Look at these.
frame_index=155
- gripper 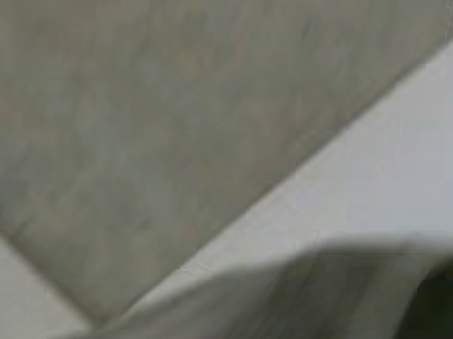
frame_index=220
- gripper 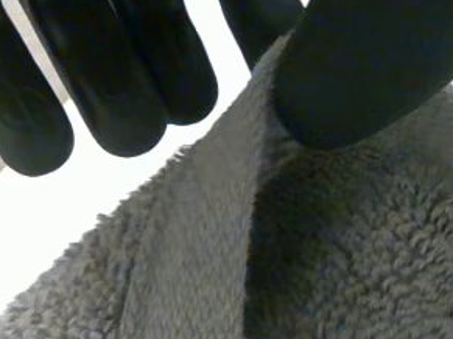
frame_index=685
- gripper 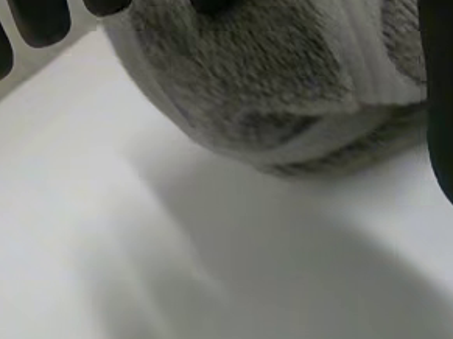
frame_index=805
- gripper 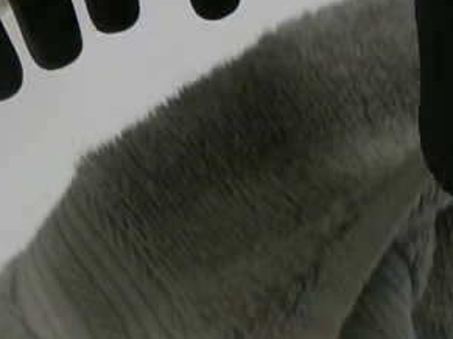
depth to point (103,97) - 40.0 cm
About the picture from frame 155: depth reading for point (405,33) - 58.8 cm
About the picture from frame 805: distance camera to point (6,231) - 35.4 cm
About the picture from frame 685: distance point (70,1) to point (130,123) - 27.5 cm
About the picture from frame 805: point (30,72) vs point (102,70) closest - Point (102,70)
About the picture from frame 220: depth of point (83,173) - 43.7 cm
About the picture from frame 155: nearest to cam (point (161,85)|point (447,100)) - Point (447,100)
